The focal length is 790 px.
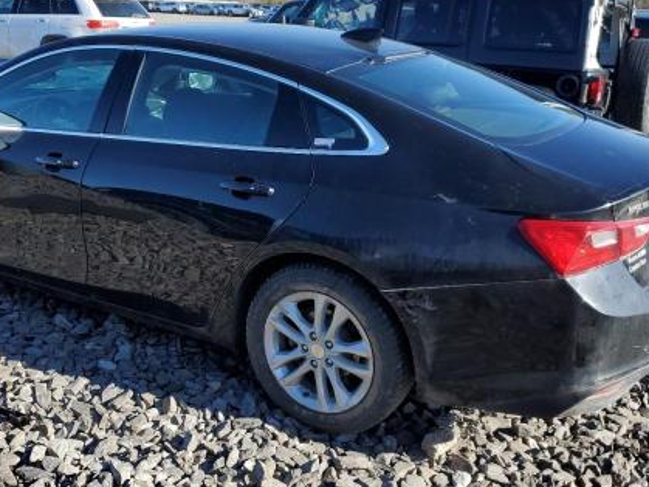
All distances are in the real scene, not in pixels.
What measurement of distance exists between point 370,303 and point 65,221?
166cm

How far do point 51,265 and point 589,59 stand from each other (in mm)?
6222

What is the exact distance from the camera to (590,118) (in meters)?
3.86

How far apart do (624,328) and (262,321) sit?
4.56ft

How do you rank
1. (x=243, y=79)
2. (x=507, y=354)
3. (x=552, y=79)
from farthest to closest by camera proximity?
(x=552, y=79)
(x=243, y=79)
(x=507, y=354)

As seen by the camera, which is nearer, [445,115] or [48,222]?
[445,115]

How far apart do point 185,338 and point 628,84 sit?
262 inches

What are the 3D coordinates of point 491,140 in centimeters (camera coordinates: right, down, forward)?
(65, -40, 313)

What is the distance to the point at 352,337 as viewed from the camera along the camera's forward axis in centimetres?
322

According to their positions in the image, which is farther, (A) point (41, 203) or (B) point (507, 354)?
(A) point (41, 203)

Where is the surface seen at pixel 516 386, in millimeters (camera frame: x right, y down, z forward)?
(693, 518, 2978)

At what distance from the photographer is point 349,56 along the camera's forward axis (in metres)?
3.65

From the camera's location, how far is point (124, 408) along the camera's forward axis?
3.44 m

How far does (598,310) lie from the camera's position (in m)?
2.85

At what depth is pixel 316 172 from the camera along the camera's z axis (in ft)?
10.4

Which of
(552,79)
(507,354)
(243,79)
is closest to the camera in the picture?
(507,354)

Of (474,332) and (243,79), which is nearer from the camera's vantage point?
(474,332)

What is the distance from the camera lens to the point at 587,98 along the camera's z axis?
324 inches

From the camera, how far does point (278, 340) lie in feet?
11.1

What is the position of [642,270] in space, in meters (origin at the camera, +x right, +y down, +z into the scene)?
(1.17, 0.10, 3.07)

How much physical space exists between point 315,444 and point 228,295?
0.71 meters

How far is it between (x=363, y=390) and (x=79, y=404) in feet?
4.13

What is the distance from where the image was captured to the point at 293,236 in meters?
3.15
